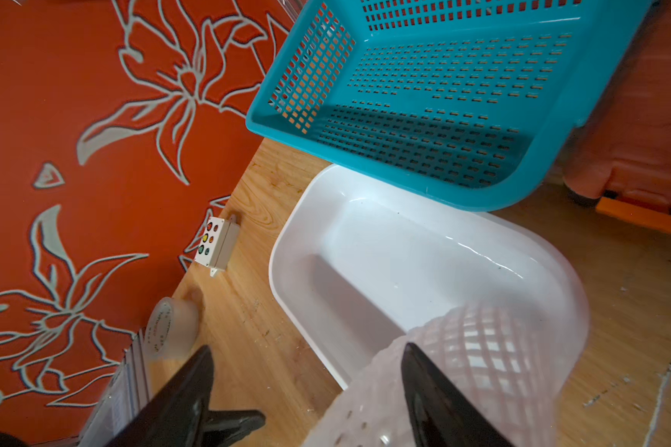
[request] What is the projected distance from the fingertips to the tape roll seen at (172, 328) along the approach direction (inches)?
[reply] 9.3 in
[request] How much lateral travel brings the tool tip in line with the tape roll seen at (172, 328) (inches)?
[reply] Left 9.0 in
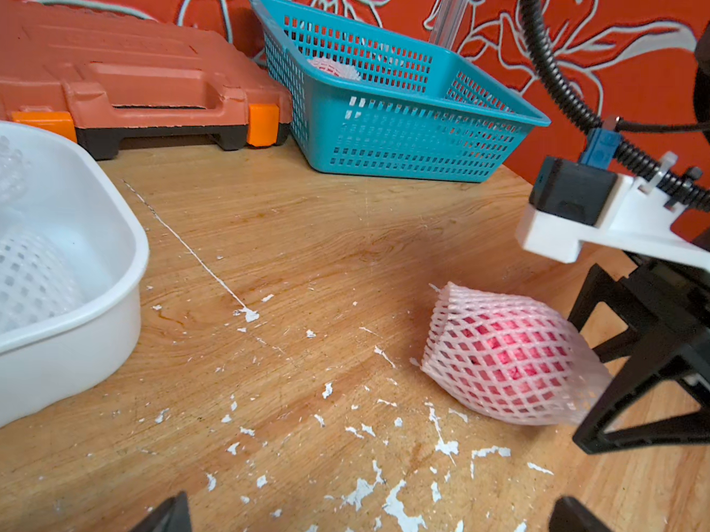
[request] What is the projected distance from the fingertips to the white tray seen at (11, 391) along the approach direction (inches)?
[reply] 2.2 in
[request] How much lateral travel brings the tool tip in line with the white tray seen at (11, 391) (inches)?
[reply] Left 5.9 in
